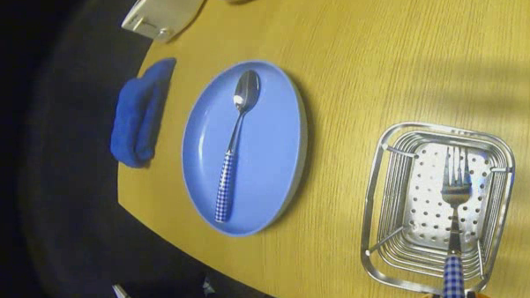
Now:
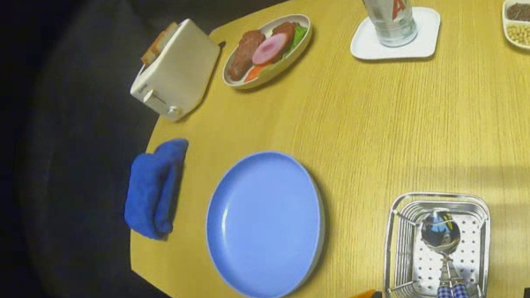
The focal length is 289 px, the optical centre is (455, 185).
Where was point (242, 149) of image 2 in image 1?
[227, 61]
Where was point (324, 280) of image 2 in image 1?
[302, 213]
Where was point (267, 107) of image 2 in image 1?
[260, 16]
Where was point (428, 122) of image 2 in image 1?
[446, 34]
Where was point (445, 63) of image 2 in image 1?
out of view
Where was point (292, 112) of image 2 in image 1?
[286, 19]
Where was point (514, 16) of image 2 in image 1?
out of view
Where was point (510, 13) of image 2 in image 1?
out of view
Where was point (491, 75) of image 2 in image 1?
out of view
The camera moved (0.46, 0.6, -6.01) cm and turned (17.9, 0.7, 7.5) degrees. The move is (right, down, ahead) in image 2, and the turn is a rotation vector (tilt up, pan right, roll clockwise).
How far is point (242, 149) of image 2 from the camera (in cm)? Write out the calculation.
Match in image 1: (227, 61)
Lens distortion: too large to triangulate
Depth by eye ~ 35.9 cm
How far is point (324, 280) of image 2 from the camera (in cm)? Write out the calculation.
Match in image 1: (302, 213)
Lens distortion: too large to triangulate
Depth by eye ~ 28.8 cm
